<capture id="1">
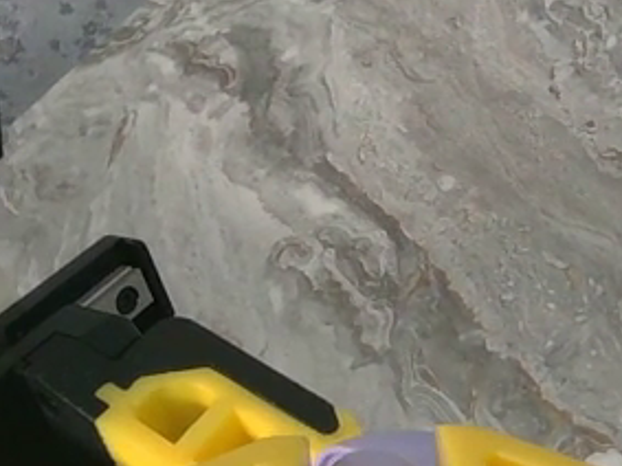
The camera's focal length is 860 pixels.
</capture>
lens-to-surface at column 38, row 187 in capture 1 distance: 637 millimeters.
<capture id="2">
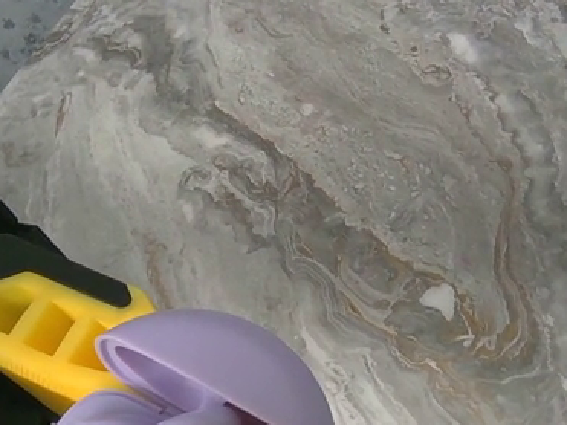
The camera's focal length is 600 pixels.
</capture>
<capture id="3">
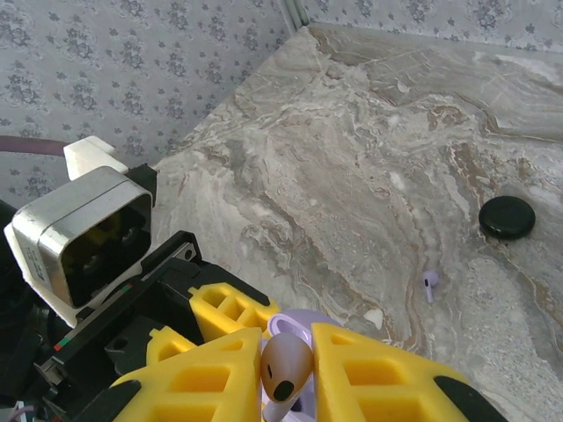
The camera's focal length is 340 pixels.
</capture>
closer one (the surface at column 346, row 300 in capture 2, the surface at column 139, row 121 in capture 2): The surface at column 346, row 300 in capture 2.
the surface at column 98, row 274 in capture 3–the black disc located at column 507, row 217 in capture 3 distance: 363 millimeters.
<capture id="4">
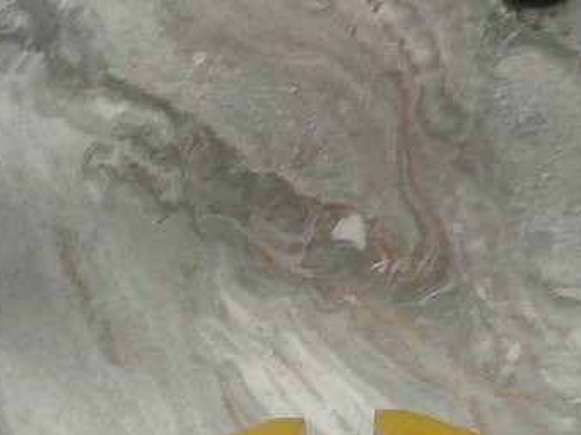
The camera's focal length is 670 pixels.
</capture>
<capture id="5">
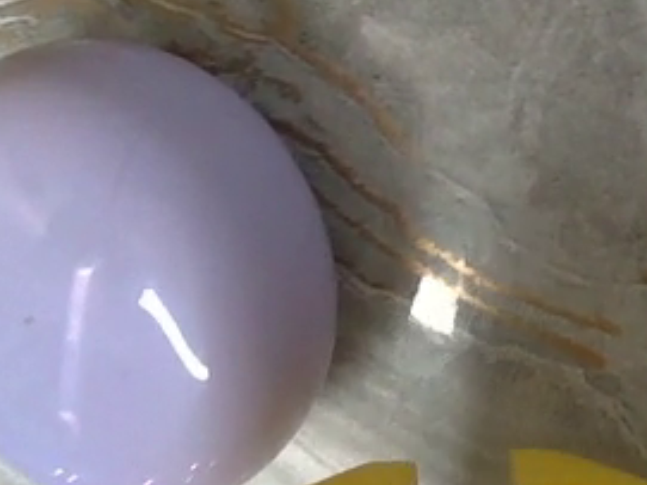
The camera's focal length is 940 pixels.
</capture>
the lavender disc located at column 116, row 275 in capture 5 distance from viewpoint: 86 millimeters.
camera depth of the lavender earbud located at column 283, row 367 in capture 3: 81 millimeters.
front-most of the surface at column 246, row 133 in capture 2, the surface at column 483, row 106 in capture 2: The surface at column 483, row 106 in capture 2.
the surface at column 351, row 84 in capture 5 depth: 92 millimeters.
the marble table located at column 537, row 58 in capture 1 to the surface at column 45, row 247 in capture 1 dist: 349 millimeters.
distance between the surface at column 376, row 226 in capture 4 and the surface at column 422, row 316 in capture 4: 54 millimeters.
